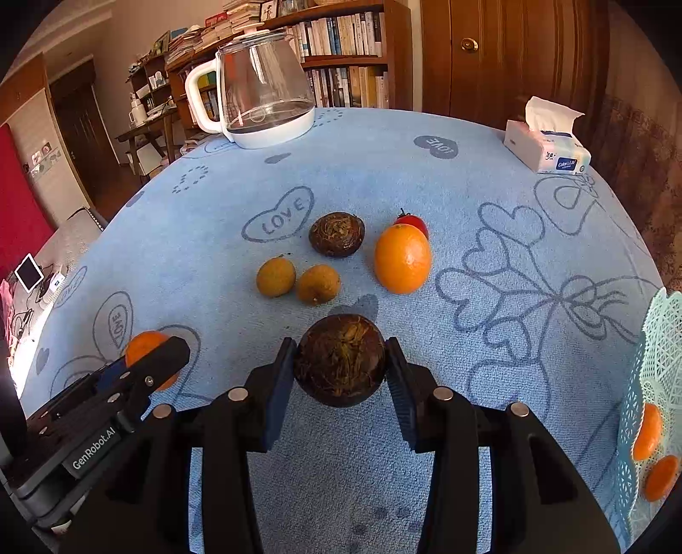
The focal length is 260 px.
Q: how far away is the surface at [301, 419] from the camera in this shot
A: approximately 12.8 centimetres
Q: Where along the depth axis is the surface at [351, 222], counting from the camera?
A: approximately 19.2 centimetres
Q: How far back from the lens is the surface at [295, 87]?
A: approximately 31.7 centimetres
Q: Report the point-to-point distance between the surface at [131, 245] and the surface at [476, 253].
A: approximately 35.7 centimetres
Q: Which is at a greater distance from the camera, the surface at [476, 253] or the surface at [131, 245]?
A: the surface at [131, 245]
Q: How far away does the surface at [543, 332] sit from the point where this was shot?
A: approximately 13.7 centimetres
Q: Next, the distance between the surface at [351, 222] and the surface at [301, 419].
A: approximately 13.8 centimetres
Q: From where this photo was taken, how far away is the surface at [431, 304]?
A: approximately 16.5 centimetres
